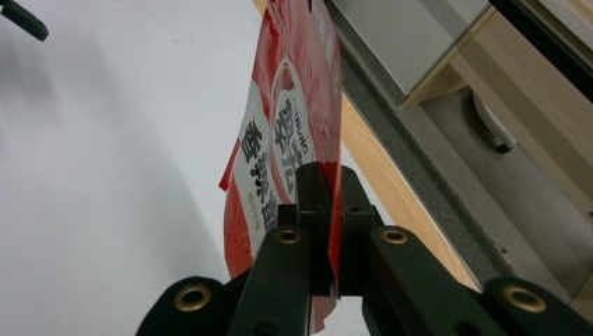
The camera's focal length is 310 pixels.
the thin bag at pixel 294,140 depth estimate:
4.9 inches.
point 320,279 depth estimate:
3.1 inches.
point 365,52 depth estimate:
64.7 inches.
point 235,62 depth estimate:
19.7 inches.
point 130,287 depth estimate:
11.8 inches.
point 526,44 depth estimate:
42.7 inches.
